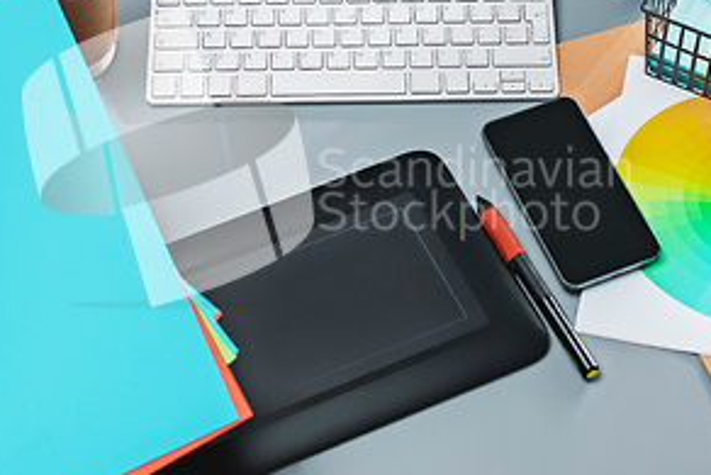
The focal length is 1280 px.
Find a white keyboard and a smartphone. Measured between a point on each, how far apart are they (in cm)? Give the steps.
White keyboard: at (351, 28), depth ≈ 88.9 cm
Smartphone: at (570, 193), depth ≈ 82.3 cm
Offset in the image plane ≈ 18.0 cm
Depth offset = 88.9 − 82.3 = 6.6 cm
Straight-line distance = √(offset in the image plane² + depth offset²) = √(18.0² + 6.6²) = 19.2 cm
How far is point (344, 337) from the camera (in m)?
0.788
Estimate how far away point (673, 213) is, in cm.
81.2
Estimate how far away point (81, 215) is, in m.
0.745
